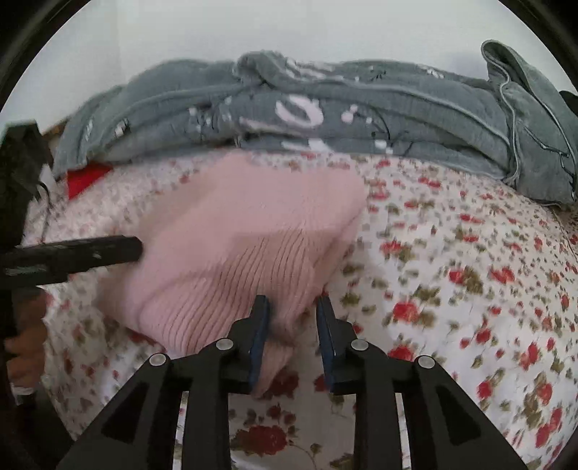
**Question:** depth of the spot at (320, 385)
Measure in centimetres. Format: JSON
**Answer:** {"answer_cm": 11.2}

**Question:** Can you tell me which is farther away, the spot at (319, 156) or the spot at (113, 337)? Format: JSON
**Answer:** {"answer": "spot at (319, 156)"}

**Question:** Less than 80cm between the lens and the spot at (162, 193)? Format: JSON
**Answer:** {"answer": true}

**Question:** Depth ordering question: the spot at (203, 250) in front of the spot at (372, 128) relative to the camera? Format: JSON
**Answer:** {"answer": true}

